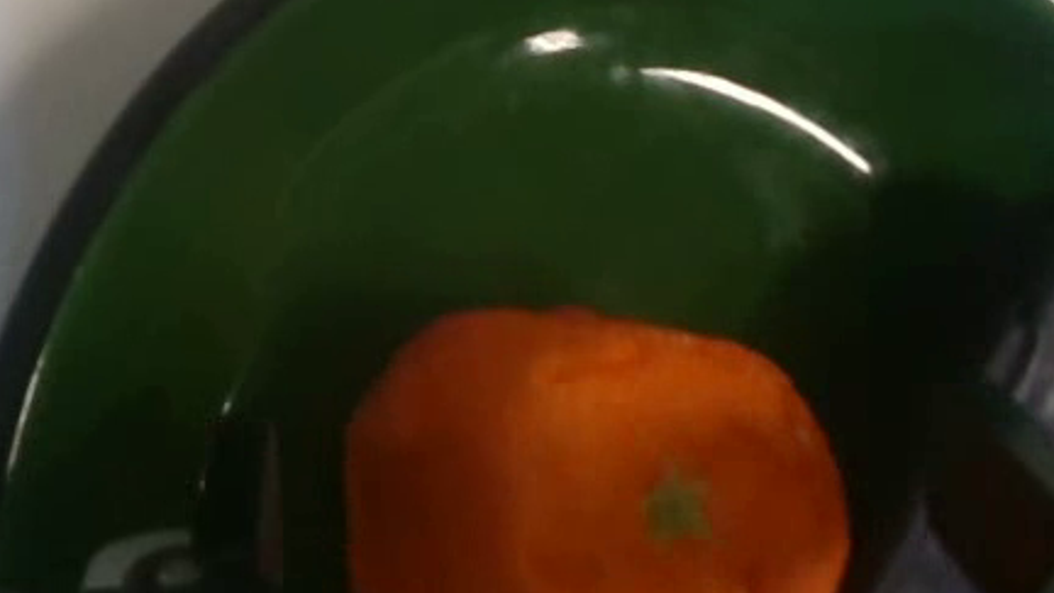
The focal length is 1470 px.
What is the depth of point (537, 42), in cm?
22.9
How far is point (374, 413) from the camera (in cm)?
20.4
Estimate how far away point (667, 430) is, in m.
0.185
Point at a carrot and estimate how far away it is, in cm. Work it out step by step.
Pixel: (589, 496)
Endpoints: (345, 501), (845, 501)
Apparent size = 845 - 345 = 500 px
Physical size: about 6.5 cm
Distance from the camera = focal length * physical size / apparent size = 1470 * 6.5 / 500 = 19.1 cm
